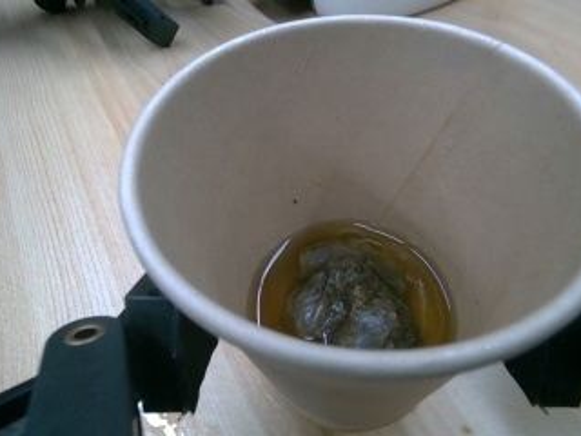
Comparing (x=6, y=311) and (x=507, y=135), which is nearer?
(x=507, y=135)

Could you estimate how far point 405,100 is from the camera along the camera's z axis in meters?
0.077

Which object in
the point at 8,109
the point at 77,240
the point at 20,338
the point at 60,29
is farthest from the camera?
the point at 60,29

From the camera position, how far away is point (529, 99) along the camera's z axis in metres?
0.061

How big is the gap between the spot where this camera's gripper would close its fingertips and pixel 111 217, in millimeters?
133

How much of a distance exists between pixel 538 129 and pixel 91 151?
0.746 ft

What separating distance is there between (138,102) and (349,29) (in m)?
0.216

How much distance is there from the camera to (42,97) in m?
0.269

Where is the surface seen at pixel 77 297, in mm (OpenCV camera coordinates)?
(-89, 33, 170)

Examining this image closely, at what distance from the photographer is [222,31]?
30.4cm

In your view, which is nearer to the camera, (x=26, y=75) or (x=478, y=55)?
(x=478, y=55)

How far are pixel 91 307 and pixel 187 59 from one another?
18.9cm

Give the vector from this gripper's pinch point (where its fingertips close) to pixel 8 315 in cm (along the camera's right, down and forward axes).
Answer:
(-13.1, 3.4, 5.7)

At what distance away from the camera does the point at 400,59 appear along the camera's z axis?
0.237 feet

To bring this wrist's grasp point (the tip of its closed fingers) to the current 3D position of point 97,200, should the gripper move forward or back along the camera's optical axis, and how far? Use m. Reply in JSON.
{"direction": "forward", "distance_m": 0.093}

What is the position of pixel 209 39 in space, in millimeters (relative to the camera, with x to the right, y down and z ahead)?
(-60, -134, 298)

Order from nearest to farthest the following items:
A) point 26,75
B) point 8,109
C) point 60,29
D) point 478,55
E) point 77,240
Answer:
point 478,55 < point 77,240 < point 8,109 < point 26,75 < point 60,29

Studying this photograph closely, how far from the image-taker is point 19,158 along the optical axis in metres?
0.231

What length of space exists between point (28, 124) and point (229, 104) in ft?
0.775

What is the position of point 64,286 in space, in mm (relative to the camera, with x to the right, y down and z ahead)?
(-97, 29, 175)

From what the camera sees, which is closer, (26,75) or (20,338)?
(20,338)

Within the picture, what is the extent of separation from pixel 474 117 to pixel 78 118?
24.6 centimetres

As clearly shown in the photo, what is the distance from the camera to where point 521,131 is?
64 mm

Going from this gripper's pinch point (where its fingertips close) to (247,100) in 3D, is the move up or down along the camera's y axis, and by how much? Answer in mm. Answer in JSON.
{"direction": "up", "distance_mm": 28}

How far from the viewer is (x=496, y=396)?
0.130 m

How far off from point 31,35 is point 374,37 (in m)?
0.357

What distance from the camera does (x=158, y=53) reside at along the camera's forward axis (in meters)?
0.292
